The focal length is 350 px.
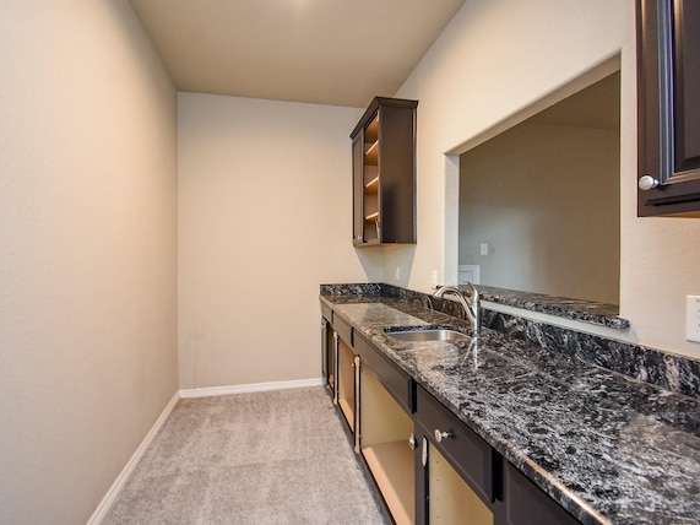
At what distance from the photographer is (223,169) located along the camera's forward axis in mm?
3189

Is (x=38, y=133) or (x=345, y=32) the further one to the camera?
(x=345, y=32)

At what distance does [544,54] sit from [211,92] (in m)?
2.73

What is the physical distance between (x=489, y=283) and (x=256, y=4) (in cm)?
296

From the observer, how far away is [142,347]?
88.3 inches

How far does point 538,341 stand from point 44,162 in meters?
2.02

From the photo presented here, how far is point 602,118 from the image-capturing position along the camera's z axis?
327cm

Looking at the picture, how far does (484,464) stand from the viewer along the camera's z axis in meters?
0.81

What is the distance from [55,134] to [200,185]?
183cm

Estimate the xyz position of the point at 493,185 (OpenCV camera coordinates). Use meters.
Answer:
(1.41, -0.75, 3.46)

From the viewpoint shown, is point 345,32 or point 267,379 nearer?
point 345,32

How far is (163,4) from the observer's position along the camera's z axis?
2.01 m

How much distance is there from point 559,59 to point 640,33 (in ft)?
2.26

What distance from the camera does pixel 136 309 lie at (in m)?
2.13

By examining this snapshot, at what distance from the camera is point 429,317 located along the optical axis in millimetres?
2179

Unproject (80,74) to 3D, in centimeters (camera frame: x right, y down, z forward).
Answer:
(-117, -81, 151)

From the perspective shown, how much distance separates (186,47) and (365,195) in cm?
171

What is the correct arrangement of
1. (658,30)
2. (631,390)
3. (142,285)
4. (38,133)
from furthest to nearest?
(142,285) > (38,133) > (631,390) > (658,30)

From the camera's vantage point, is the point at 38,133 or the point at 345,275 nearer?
the point at 38,133

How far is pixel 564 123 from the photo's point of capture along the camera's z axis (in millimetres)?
3423

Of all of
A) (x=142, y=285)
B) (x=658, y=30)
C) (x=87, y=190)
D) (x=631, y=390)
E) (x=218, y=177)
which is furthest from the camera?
(x=218, y=177)

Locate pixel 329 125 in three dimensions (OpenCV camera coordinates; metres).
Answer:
(-0.20, -1.33, 3.42)

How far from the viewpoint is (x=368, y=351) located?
1788 mm
